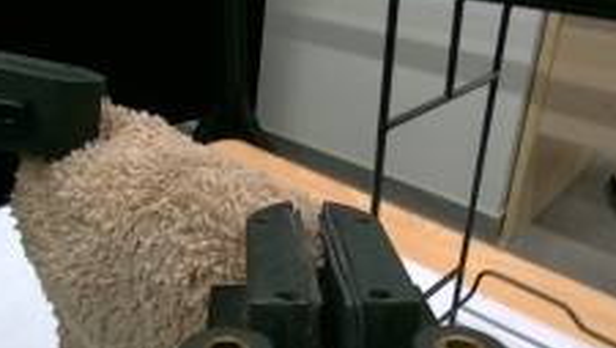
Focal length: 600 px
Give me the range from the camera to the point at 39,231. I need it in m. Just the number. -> 0.16
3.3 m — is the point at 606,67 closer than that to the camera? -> yes
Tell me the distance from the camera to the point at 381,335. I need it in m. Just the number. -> 0.08
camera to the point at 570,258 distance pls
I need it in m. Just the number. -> 1.59
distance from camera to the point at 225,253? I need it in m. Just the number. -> 0.12
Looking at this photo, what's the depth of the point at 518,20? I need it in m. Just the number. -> 1.42
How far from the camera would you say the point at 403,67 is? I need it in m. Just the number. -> 1.65
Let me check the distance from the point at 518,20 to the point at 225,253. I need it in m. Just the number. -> 1.44
